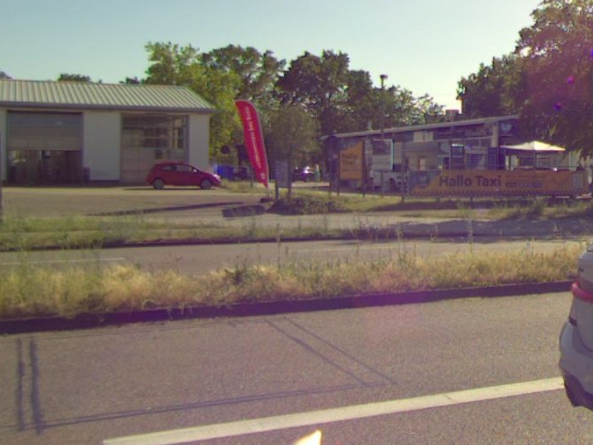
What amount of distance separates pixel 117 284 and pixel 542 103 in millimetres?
25437

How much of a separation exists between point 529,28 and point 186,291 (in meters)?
24.3

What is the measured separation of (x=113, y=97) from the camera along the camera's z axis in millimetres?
56137

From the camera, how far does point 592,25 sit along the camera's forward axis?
30091 millimetres

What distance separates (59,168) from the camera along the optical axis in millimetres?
56929

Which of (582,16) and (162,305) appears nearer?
(162,305)

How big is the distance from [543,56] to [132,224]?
17513 mm

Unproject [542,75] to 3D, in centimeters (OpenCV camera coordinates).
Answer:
(923, -534, 3164)

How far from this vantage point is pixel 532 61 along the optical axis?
3233 centimetres

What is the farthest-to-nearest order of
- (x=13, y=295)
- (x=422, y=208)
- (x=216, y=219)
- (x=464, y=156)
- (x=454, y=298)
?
(x=464, y=156) → (x=422, y=208) → (x=216, y=219) → (x=454, y=298) → (x=13, y=295)

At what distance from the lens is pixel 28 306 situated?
8.53 metres

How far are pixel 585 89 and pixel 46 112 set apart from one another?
3671 centimetres

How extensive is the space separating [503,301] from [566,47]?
22.0 metres

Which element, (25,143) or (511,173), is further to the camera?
(25,143)

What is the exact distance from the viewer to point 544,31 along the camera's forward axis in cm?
2966

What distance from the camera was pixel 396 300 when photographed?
9.01 meters

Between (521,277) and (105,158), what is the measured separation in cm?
4906

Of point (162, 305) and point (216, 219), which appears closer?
point (162, 305)

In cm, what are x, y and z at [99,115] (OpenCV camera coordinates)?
(-1134, -631, 5632)

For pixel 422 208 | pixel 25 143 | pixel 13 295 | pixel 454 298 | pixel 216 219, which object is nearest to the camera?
pixel 13 295

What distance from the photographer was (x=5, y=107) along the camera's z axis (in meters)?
55.3

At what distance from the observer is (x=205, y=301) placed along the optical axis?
8712mm

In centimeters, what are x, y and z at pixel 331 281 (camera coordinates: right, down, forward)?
(39, 59, 931)
